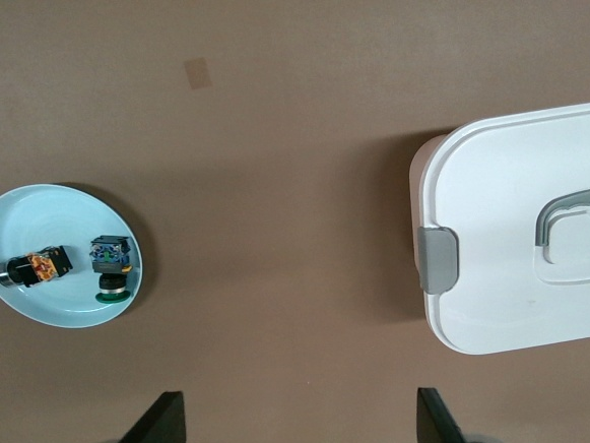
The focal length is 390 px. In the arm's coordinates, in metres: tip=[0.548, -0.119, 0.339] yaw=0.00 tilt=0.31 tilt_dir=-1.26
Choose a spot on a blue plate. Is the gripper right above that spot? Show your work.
Blue plate: at (42, 215)
Where the gripper would land: (290, 193)
Offset right in the picture ≈ -0.292 m
Offset up in the picture ≈ -0.010 m
Picture right, in the arm's axes = (cos(yaw), sin(yaw)) = (cos(0.00), sin(0.00)) = (1.000, 0.000)
Picture up, in the arm's axes = (-sin(yaw), cos(yaw)) = (0.000, 1.000)
Move = offset right * picture right + offset up * picture up = -0.292 * (1.000, 0.000) + (-0.010) * (0.000, 1.000) = (-0.292, -0.010) m
New position = tip + move = (0.548, -0.119) + (-0.292, -0.010) = (0.256, -0.129) m
Distance to move = sqrt((-0.292)^2 + (-0.010)^2) = 0.292 m
Lined up (within 0.02 m)? 0.292 >= 0.02, so no
